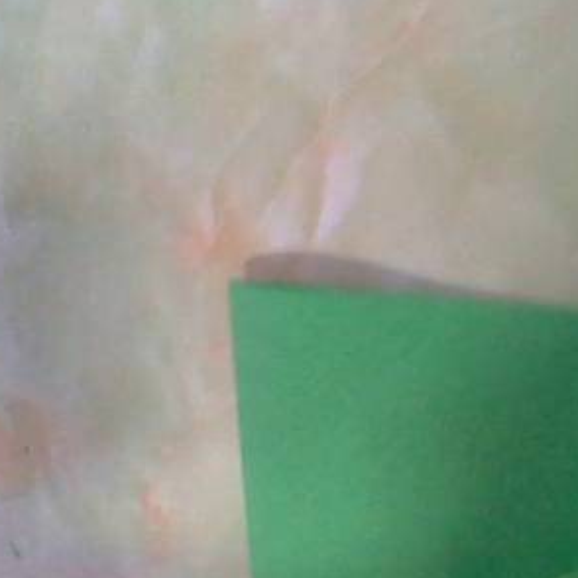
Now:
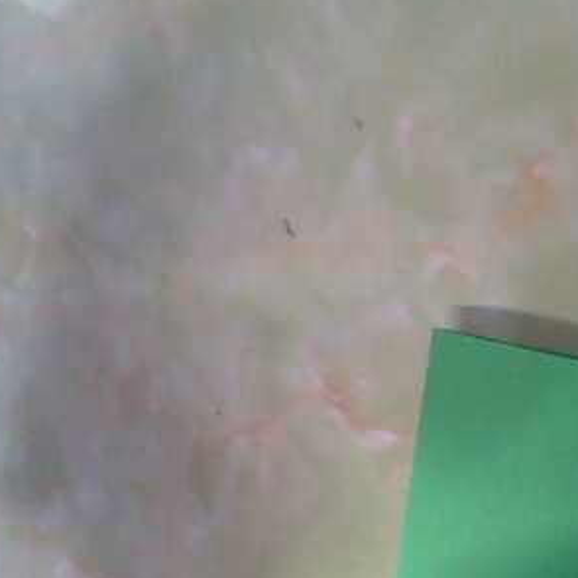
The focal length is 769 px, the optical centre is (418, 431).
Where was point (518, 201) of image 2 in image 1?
[146, 531]
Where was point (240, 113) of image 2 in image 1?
out of view
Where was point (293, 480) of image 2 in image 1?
out of view
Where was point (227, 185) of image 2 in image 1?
out of view
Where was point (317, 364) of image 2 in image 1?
out of view
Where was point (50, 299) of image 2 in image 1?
out of view
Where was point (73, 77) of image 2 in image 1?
out of view
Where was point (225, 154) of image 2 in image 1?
out of view
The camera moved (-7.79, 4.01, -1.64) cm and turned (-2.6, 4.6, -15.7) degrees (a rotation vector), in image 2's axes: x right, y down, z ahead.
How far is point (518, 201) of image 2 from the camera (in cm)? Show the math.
Same point in image 1: (146, 531)
Lens distortion: small
Corrected for the turn = (146, 531) rotated by (2.6, -4.6, 15.7) degrees = (63, 411)
Shift in x = 63 - 518 = -455 px
Pixels from centre = 63 - 418 = -355 px
Depth = (focal length × move right - pixels from centre × move ahead) / shift = (769 × (-7.79) - (-355) × (-1.64)) / (-455) = (-5990.51 - 582.2) / (-455) = -6572.71 / (-455) = 14.4 cm
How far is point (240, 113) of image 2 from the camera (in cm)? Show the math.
Same point in image 1: out of view, so can't triangulate
Depth by eye ≈ 18.9 cm
